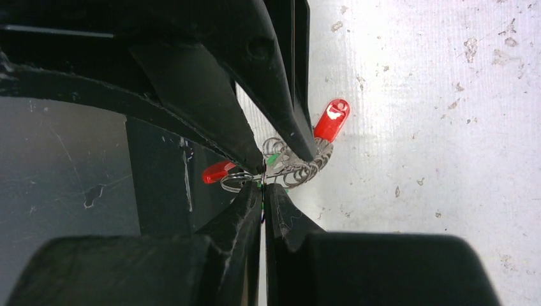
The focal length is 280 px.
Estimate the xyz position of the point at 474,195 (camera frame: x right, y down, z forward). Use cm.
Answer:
(19.9, 4.1, 26.3)

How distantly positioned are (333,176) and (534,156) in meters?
0.18

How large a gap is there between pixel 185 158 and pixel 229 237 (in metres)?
0.26

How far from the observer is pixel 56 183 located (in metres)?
0.35

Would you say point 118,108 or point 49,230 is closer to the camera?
point 118,108

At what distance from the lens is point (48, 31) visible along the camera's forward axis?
7.3 cm

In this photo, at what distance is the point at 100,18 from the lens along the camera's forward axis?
0.08 m

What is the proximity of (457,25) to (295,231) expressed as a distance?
0.28 m

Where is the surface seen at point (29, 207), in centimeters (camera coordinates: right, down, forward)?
(-31.8, 7.3, 36.3)

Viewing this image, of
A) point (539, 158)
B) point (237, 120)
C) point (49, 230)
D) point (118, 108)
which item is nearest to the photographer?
point (118, 108)

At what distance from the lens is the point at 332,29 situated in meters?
0.27

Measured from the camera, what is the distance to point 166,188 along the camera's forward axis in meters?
0.32

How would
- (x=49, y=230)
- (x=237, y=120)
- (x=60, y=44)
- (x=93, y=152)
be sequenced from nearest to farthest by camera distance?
(x=60, y=44), (x=237, y=120), (x=93, y=152), (x=49, y=230)

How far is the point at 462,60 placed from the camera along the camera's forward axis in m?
0.25

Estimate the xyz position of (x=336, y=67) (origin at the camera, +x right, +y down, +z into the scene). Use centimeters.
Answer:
(6.7, -8.4, 27.4)

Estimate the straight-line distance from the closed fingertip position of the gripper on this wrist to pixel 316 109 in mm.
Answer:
155

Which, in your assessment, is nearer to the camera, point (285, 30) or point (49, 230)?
point (285, 30)

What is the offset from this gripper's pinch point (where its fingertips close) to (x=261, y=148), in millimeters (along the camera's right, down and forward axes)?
(-5, -23, 146)

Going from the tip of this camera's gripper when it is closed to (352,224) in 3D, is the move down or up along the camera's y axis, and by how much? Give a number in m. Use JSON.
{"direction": "down", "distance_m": 0.056}

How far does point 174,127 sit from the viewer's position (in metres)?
0.12

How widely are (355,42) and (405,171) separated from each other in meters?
0.14

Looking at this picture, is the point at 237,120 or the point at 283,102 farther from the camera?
the point at 237,120

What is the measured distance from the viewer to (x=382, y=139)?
0.27 metres

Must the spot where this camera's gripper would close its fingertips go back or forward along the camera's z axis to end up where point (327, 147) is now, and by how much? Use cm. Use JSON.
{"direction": "forward", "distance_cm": 12.3}

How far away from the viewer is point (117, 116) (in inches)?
12.76

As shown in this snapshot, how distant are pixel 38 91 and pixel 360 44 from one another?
25.9 cm

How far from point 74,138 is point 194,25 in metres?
0.35
